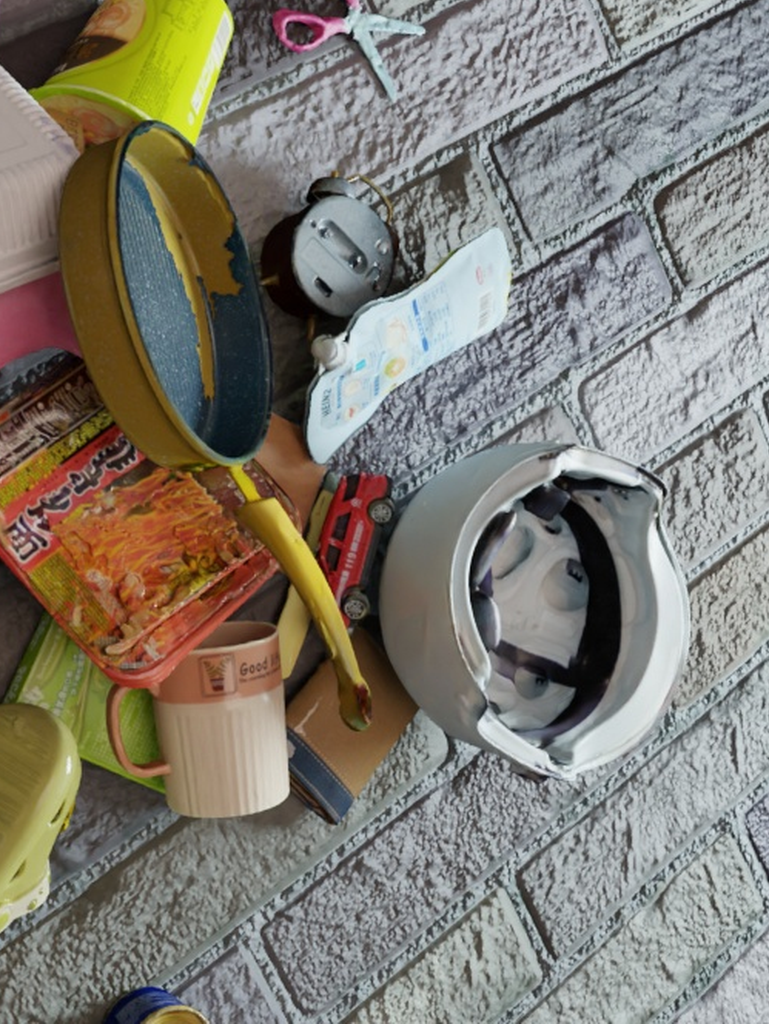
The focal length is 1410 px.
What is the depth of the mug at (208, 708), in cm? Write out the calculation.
Edges: (225, 622), (224, 818)
Real size ~ 12.2 cm
Size in pixels = sqrt((225 - 224)**2 + (818 - 622)**2) = 196 px
Distance = focal length * real size / size in pixels = 1410 * 12.2 / 196 = 87.8 cm
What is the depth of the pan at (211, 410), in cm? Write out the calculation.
Edges: (168, 125), (350, 726)
Real size ~ 35.3 cm
Size in pixels = sqrt((350 - 168)**2 + (726 - 125)**2) = 628 px
Distance = focal length * real size / size in pixels = 1410 * 35.3 / 628 = 79.3 cm
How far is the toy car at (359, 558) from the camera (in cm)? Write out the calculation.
Edges: (384, 475), (349, 624)
Real size ~ 10.5 cm
Size in pixels = sqrt((384 - 349)**2 + (624 - 475)**2) = 153 px
Distance = focal length * real size / size in pixels = 1410 * 10.5 / 153 = 96.8 cm
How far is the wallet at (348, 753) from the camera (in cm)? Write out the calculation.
Edges: (386, 656), (292, 791)
Real size ~ 11.5 cm
Size in pixels = sqrt((386 - 292)**2 + (791 - 656)**2) = 165 px
Distance = focal length * real size / size in pixels = 1410 * 11.5 / 165 = 98.3 cm
